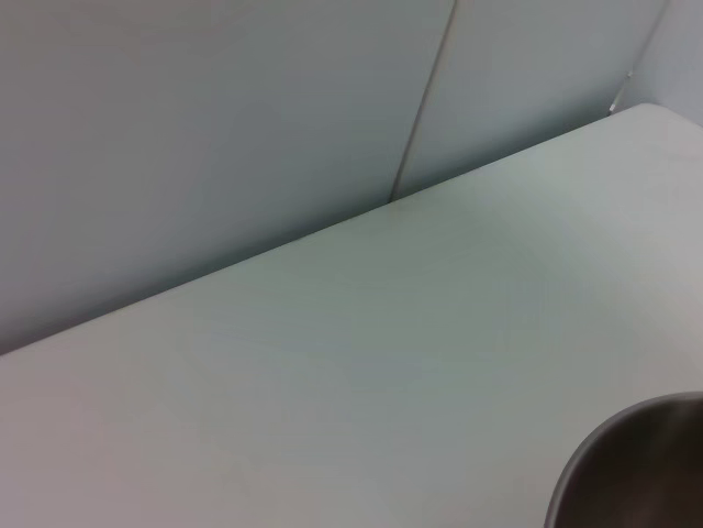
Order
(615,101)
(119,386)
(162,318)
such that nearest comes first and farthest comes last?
(119,386) < (162,318) < (615,101)

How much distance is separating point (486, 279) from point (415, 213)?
0.227 ft

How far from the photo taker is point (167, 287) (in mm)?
362

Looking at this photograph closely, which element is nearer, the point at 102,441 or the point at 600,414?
the point at 102,441

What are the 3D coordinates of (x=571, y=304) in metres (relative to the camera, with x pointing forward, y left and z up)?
(0.416, -0.141, -0.023)

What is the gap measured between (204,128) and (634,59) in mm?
548

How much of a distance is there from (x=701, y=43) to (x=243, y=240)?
0.534m

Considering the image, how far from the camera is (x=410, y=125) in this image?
1.442 feet

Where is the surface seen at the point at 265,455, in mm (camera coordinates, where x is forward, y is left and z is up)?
(290, 34, -82)

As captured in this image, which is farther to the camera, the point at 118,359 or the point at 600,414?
the point at 600,414

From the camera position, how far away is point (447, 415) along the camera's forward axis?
0.329 metres

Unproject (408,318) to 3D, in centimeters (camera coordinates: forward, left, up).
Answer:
(37.3, -3.6, -2.9)

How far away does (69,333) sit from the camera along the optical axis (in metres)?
0.312

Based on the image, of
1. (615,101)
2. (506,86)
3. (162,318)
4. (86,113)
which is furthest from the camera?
(615,101)

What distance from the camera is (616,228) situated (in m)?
0.495

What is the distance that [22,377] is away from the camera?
0.955 ft

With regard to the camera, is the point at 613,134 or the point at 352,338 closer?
the point at 352,338

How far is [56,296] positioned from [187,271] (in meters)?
0.073

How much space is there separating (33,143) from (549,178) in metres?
0.391

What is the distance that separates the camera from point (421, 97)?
428mm

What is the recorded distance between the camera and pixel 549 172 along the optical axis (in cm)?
53.6

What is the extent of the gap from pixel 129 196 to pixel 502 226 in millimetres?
262

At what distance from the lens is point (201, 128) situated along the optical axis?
1.005 ft
